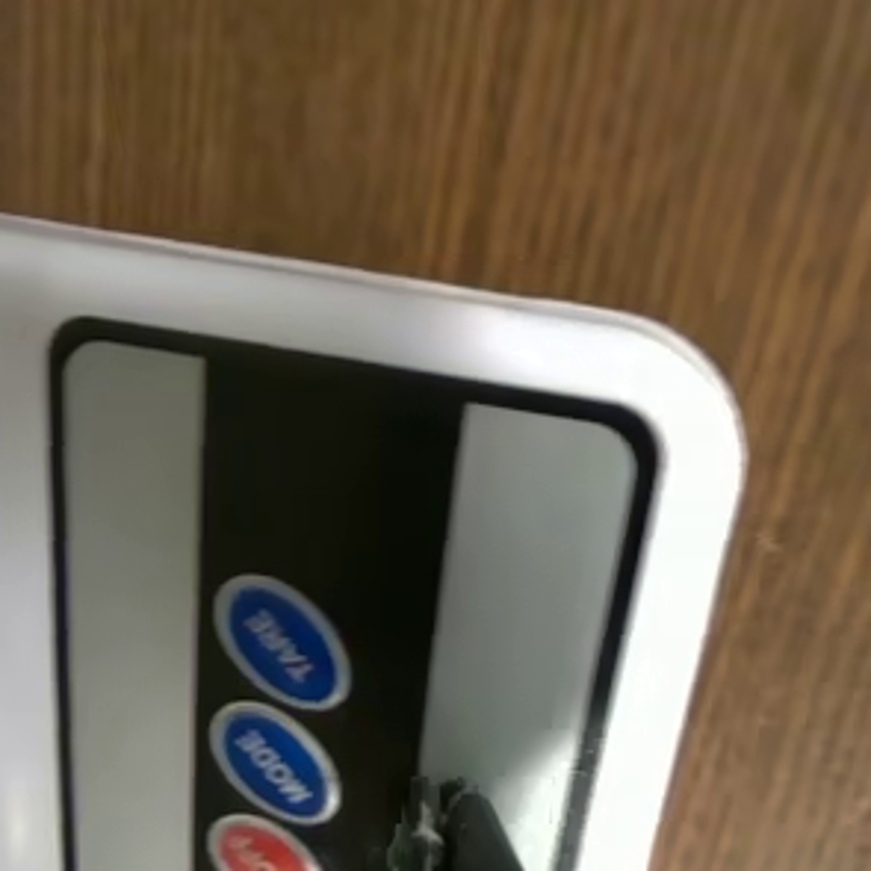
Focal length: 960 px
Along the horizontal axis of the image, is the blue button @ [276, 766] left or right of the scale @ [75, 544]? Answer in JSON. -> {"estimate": "right"}
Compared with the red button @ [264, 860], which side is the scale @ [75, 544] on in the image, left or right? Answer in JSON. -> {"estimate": "left"}
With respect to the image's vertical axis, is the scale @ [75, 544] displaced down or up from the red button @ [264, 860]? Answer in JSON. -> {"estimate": "up"}
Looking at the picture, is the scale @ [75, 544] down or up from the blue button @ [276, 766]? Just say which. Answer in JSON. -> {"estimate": "up"}
